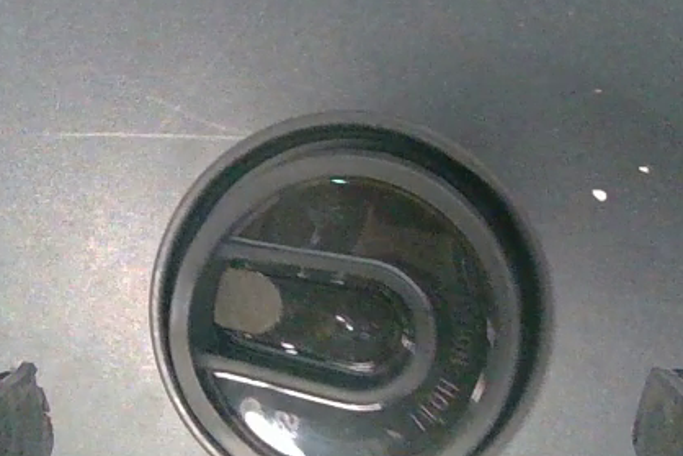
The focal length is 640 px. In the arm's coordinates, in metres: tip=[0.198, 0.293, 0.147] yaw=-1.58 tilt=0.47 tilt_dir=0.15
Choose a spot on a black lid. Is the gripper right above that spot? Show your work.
Black lid: pixel (350, 303)
Where the gripper would land: (355, 346)
Error right in the image ~ -0.001 m
Error up in the image ~ 0.009 m
Image right, in the arm's axes = (cos(yaw), sin(yaw)) = (cos(-1.58), sin(-1.58)) = (-0.009, -1.000)
Image up, in the arm's axes = (-sin(yaw), cos(yaw)) = (1.000, -0.009)
Move = error right * image right + error up * image up = -0.001 * (-0.009, -1.000) + 0.009 * (1.000, -0.009) = (0.009, 0.001) m
Goal = tip + move = (0.198, 0.293) + (0.009, 0.001) = (0.207, 0.294) m
Length of the move = sqrt(0.009**2 + 0.001**2) = 0.009 m
Lined up (within 0.02 m)? 0.009 < 0.02, so yes
